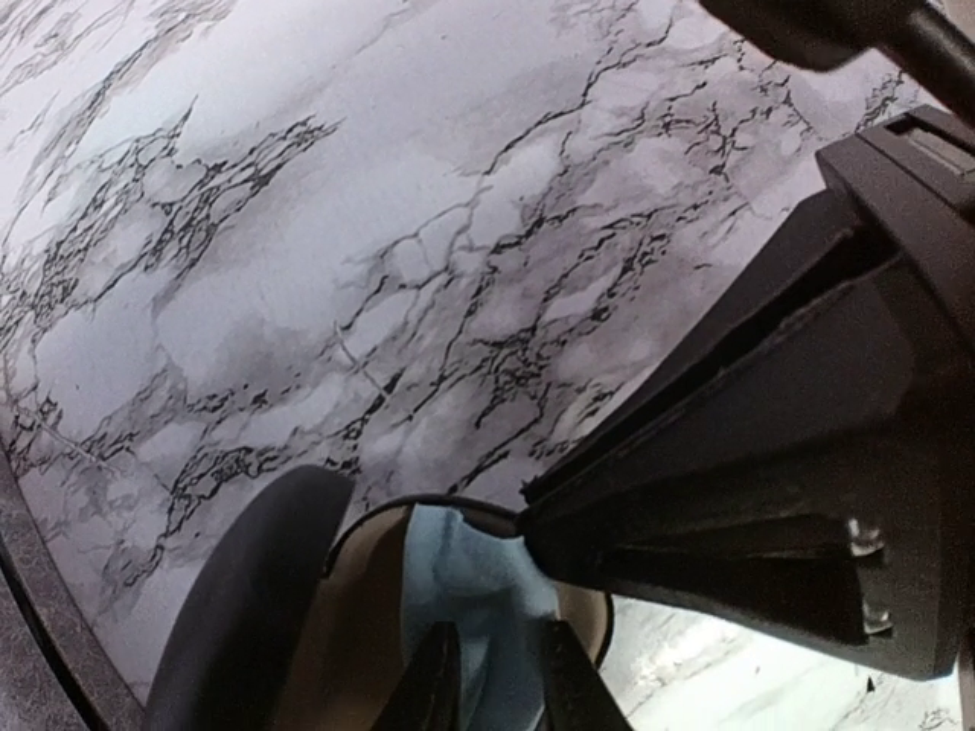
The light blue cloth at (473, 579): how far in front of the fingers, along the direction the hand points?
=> approx. 0.006 m
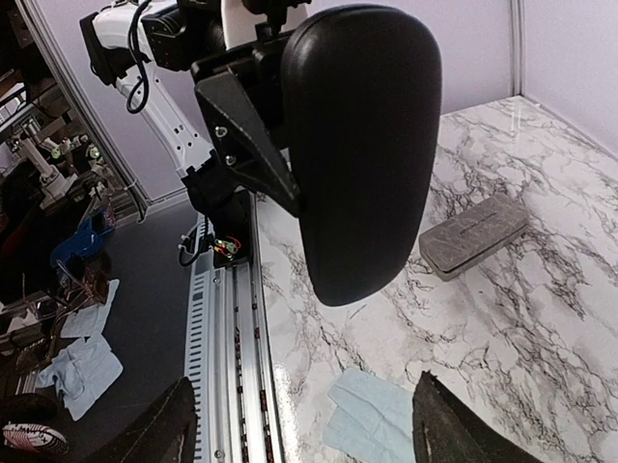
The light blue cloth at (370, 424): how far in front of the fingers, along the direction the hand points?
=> approx. 0.120 m
